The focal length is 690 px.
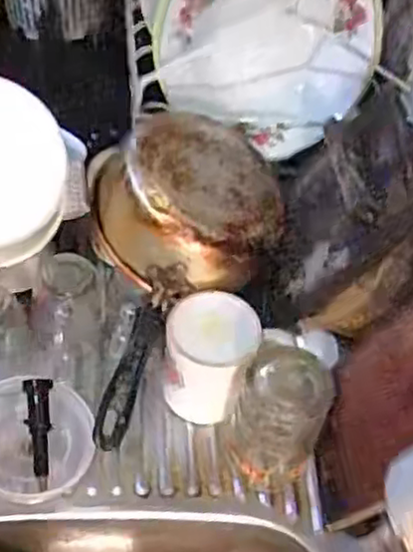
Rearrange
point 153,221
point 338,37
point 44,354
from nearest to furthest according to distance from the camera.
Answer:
1. point 153,221
2. point 44,354
3. point 338,37

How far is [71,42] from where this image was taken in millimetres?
1029

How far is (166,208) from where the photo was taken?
0.591 m

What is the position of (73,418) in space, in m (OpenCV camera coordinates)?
(-0.121, 0.130, 0.609)

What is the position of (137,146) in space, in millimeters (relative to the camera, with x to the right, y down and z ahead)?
(-63, -112, 633)

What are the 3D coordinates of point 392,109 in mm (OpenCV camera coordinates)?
(185, -165, 761)

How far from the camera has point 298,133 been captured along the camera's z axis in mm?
776

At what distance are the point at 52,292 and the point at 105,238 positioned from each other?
0.070 meters

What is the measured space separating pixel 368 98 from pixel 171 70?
205 millimetres

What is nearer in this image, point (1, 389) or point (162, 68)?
point (1, 389)

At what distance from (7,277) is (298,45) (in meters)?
0.374

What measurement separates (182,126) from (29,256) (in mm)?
186

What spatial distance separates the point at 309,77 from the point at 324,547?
470 millimetres

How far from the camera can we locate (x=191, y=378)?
607 mm

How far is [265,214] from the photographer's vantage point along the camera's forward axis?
0.634 meters

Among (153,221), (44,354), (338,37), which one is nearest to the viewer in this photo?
(153,221)

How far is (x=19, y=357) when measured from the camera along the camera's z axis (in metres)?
0.666

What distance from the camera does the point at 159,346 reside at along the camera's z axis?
0.617m

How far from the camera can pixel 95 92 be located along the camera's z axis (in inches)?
44.10

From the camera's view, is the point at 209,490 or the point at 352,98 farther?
the point at 352,98

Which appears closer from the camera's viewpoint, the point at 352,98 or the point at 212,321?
the point at 212,321

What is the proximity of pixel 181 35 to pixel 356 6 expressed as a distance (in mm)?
170

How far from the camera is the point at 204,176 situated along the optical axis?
62.6 centimetres
